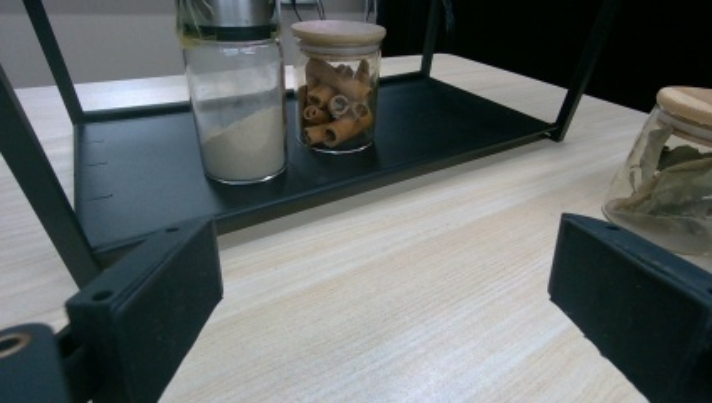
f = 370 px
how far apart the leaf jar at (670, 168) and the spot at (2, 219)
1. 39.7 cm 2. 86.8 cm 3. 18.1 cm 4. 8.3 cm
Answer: 1
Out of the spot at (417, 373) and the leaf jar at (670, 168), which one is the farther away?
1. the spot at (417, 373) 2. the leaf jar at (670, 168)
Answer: 2
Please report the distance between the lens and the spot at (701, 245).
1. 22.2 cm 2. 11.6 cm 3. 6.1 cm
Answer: 1
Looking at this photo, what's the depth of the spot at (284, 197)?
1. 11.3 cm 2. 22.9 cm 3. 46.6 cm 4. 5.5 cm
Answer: 2
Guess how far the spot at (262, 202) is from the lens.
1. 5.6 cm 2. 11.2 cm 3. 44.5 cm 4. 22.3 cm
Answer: 4
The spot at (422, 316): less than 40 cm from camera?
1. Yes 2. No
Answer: 1
